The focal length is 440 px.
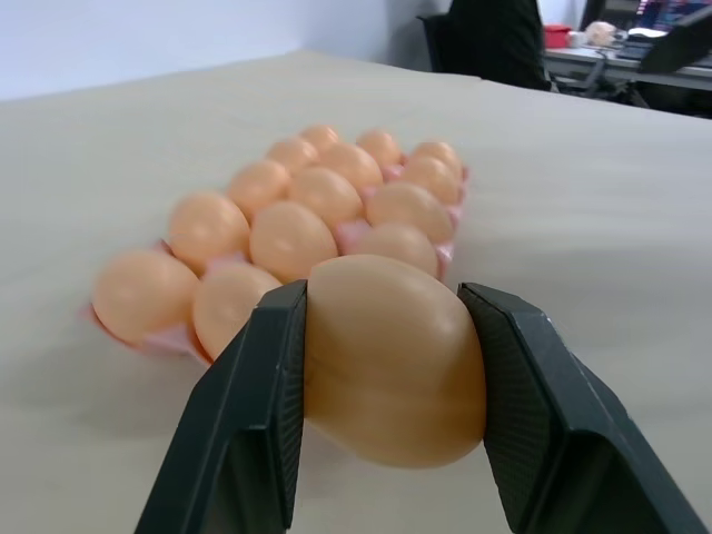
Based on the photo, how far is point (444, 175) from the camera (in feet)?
0.85

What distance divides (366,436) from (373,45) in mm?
993

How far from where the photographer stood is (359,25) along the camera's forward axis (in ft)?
2.92

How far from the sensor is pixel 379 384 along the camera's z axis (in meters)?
0.08

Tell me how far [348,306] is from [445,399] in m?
0.03

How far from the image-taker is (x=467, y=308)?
97 mm

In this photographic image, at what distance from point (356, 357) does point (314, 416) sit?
1.6cm

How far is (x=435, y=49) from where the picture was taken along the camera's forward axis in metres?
0.96

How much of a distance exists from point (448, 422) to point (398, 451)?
0.44 inches

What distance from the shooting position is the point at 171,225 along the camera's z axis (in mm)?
209

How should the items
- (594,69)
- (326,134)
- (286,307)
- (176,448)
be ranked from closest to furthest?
(176,448) < (286,307) < (326,134) < (594,69)

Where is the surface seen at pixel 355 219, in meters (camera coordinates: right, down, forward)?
(0.000, -0.025, 0.226)

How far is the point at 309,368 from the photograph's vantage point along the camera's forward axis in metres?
0.09

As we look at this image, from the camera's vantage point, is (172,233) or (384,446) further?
(172,233)

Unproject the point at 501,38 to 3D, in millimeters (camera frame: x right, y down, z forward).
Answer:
(310, -489, 916)

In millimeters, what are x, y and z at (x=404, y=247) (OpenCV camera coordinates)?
(20, -9, 181)

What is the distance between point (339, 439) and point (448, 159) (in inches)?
9.37

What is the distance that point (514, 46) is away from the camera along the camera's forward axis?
0.92 metres

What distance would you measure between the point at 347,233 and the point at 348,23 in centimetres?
81.7

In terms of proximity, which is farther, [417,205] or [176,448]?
[417,205]

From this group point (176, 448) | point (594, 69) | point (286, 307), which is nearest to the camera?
point (176, 448)

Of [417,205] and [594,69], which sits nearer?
[417,205]

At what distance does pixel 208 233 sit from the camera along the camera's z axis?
0.20 metres
